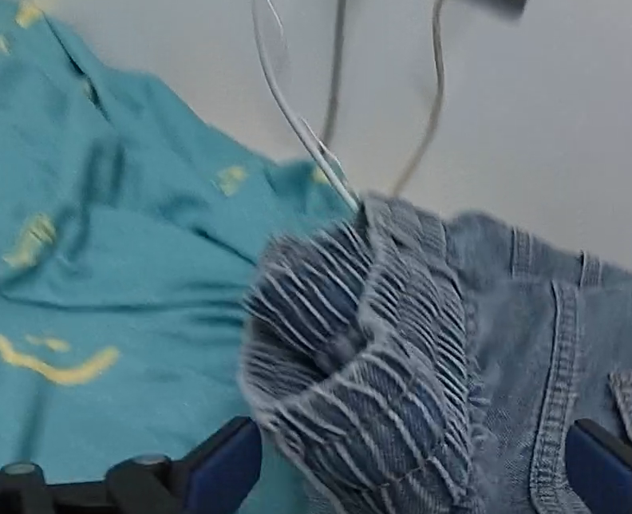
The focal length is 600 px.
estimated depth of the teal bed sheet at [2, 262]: 26.0cm
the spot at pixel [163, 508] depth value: 8.4cm
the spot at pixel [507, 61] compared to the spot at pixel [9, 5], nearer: the spot at pixel [507, 61]
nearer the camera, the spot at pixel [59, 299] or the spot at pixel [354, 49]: the spot at pixel [59, 299]
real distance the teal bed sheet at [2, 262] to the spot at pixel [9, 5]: 55.9cm
